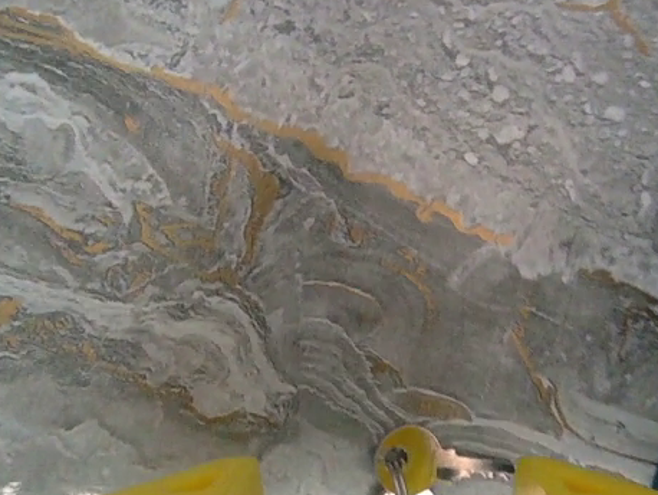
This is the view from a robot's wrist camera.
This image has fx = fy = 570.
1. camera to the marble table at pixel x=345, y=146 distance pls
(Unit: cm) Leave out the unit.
10.5
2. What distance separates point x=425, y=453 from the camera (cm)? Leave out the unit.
11.1
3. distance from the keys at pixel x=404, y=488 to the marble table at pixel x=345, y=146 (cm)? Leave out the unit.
6.9
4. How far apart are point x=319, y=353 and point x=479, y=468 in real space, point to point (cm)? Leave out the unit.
4.2
